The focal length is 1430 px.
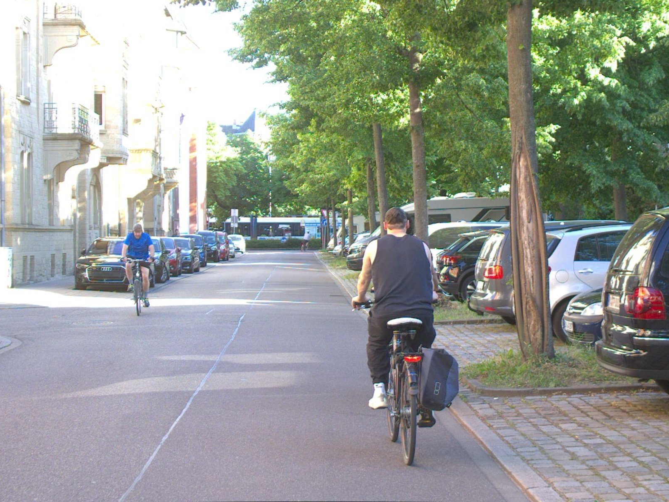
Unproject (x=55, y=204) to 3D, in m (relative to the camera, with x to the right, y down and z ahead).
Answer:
(-8.57, -1.42, 43.88)

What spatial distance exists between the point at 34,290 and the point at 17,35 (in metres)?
7.66

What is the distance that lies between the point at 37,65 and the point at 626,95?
58.6 feet

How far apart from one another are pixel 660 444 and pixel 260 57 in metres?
31.0

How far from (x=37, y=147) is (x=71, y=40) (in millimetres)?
4831

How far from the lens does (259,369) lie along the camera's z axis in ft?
53.9

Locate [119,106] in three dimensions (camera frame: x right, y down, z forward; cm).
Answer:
(-815, -544, 5421)

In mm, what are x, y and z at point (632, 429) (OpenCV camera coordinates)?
(2308, 1377, 11150)

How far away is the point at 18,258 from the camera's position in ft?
124

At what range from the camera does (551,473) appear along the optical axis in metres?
9.42

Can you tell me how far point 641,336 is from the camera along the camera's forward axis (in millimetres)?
11486

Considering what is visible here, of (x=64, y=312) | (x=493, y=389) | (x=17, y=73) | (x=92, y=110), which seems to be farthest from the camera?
(x=92, y=110)

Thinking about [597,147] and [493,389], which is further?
[597,147]

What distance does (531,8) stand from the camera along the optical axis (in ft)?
47.1

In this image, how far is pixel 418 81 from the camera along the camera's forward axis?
2779 centimetres

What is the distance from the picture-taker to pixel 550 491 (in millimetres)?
8759

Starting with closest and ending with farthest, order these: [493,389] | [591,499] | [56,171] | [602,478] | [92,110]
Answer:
[591,499], [602,478], [493,389], [56,171], [92,110]

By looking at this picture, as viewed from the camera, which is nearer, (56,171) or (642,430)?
(642,430)

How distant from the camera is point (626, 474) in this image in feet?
30.1

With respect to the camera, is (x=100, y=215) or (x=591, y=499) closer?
(x=591, y=499)

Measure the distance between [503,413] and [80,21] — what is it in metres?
33.9

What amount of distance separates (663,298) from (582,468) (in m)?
2.37

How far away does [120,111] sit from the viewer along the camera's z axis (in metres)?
54.2
